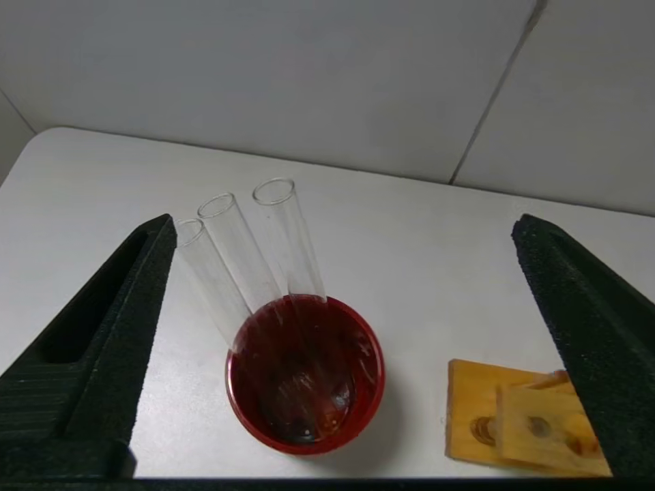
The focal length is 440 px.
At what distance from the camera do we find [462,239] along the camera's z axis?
14.67 inches

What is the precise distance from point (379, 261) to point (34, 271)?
0.910 feet

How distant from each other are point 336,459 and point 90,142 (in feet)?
1.146

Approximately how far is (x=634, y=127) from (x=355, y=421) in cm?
27.7

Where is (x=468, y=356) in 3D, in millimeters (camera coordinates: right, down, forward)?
(103, 81, 328)

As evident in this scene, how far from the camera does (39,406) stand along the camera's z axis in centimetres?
6.6

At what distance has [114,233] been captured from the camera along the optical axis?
36.0 cm

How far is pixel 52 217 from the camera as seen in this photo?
0.364 metres

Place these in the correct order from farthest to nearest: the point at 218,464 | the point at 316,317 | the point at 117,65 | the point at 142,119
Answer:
the point at 142,119
the point at 117,65
the point at 218,464
the point at 316,317

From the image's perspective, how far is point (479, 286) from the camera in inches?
13.94

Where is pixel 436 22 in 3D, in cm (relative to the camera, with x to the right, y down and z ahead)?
(6.5, -13.4, 26.5)

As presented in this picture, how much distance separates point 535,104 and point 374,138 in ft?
0.392

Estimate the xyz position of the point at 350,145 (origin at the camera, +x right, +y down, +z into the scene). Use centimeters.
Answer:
(1.9, -8.5, 37.6)

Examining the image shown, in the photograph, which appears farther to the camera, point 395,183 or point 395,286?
point 395,183

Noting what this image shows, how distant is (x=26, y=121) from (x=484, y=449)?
0.484 meters

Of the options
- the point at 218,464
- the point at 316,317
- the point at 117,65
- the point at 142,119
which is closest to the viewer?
the point at 316,317

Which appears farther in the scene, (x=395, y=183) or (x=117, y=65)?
(x=395, y=183)

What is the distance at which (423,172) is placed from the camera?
39.3cm

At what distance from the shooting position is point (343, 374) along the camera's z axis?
11.16 inches

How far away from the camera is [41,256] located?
34.8 cm

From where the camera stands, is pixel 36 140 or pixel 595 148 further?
pixel 36 140

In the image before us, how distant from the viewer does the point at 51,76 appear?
353mm

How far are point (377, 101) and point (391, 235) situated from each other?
0.110 m
